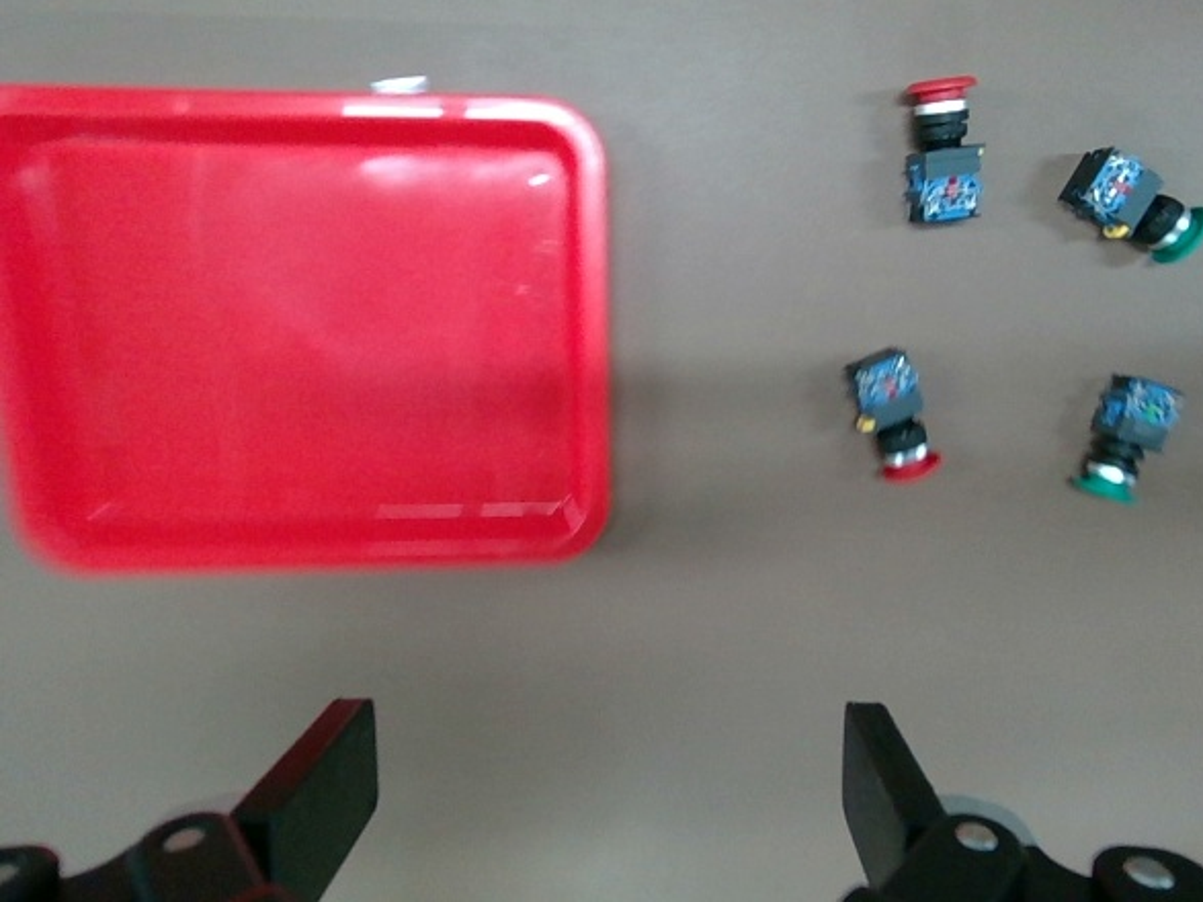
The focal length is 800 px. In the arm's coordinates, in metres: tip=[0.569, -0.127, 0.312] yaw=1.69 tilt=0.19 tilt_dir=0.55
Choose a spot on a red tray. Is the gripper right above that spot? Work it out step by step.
Red tray: pixel (302, 318)
Going straight down, the gripper lands at: (600, 392)
Gap right in the picture ≈ -0.169 m
Gap up in the picture ≈ 0.044 m
Picture right, in the arm's axes = (cos(yaw), sin(yaw)) = (cos(1.69), sin(1.69)) = (-0.119, 0.993)
Picture up, in the arm's axes = (-sin(yaw), cos(yaw)) = (-0.993, -0.119)
Move = gap right × picture right + gap up × picture up = -0.169 × (-0.119, 0.993) + 0.044 × (-0.993, -0.119) = (-0.024, -0.173) m
New position = tip + move = (0.569, -0.127) + (-0.024, -0.173) = (0.545, -0.300) m
Length of the move = √((-0.024)² + (-0.173)²) = 0.175 m
Lined up (within 0.02 m)? 0.175 ≥ 0.02, so no
